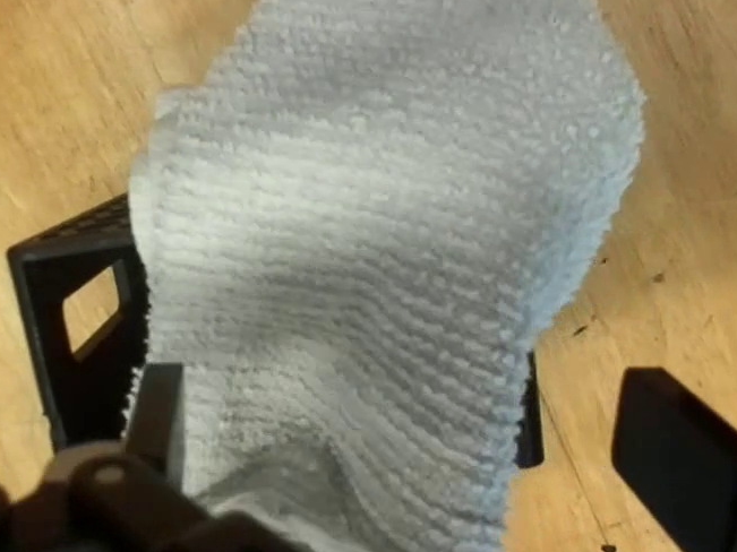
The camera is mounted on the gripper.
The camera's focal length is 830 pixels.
Operator: Judging by depth only, is point (171, 406) nearer to the viewer than point (392, 380)?
A. Yes B. No
Robot: A.
Operator: I'm trying to figure out how much farther back point (634, 307) is than point (456, 268). Any idea?
A. 18.2cm B. 26.9cm C. 12.4cm
Robot: A.
Operator: Find the depth of point (223, 24).
A. 55.2cm B. 11.6cm C. 19.6cm D. 32.9cm
Robot: D.
